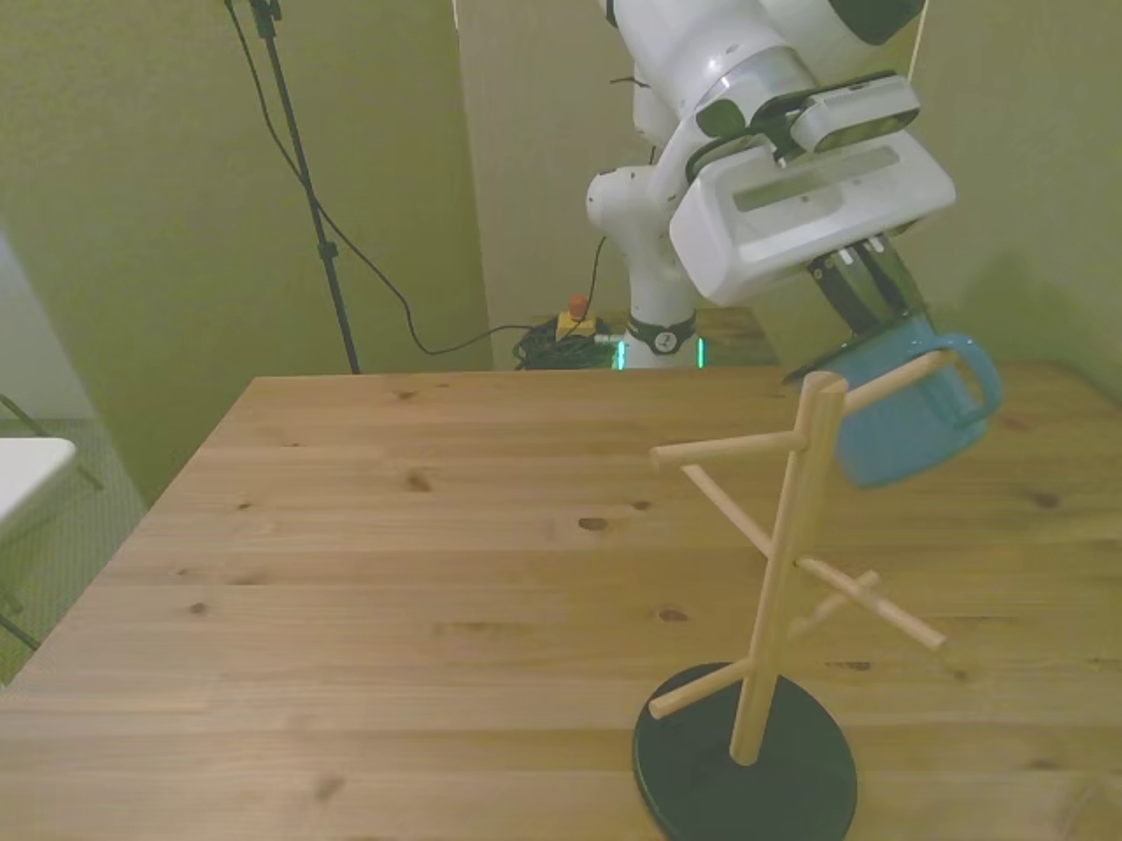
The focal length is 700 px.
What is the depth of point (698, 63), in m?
0.445
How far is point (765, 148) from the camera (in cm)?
43.5
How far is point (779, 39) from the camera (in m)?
0.438
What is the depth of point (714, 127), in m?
0.410
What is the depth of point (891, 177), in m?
0.450
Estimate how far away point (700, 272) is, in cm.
41.2
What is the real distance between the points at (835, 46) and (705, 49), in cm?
11.1
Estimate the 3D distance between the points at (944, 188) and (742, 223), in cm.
16.0
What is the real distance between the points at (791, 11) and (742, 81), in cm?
10.6
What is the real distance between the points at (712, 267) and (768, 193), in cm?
6.5
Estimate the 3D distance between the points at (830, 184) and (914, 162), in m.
0.074
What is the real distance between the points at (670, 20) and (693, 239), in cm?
15.8
